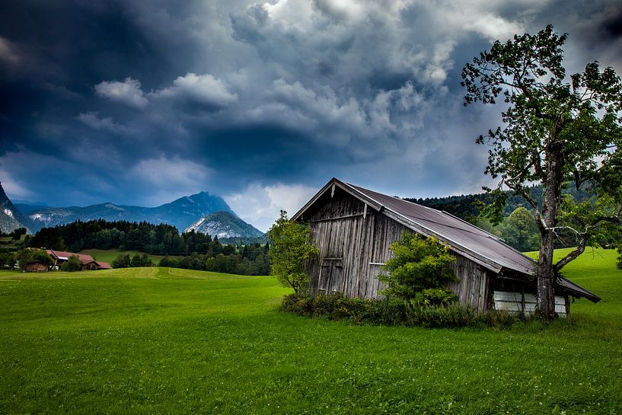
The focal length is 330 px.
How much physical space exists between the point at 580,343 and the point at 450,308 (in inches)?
196

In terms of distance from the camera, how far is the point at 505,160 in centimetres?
1962

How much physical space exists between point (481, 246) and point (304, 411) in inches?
719

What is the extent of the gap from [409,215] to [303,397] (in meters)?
16.2

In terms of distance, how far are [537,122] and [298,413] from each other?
731 inches

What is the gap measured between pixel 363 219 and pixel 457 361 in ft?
45.3

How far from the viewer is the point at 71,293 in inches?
1412

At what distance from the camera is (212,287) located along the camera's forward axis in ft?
173

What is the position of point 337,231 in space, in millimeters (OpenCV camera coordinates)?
(2090, 1911, 25688)

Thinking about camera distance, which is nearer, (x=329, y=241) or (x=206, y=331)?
(x=206, y=331)

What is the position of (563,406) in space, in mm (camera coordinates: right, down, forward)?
(5952, 4679, 7711)

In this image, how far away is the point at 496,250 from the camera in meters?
22.8

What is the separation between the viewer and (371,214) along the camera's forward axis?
2328 cm

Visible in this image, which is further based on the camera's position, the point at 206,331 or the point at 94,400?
the point at 206,331

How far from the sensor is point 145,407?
26.2 feet

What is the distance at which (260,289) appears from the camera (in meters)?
47.6

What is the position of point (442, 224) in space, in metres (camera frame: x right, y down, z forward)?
(10.14, 1.29, 25.20)

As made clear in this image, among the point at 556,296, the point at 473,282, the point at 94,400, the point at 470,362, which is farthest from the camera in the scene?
the point at 556,296

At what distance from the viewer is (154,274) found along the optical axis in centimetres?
7406

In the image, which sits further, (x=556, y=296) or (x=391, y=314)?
(x=556, y=296)

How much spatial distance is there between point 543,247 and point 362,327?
35.1ft

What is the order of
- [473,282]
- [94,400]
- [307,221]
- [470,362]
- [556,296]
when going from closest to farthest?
[94,400], [470,362], [473,282], [556,296], [307,221]

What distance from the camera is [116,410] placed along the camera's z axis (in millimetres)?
7926
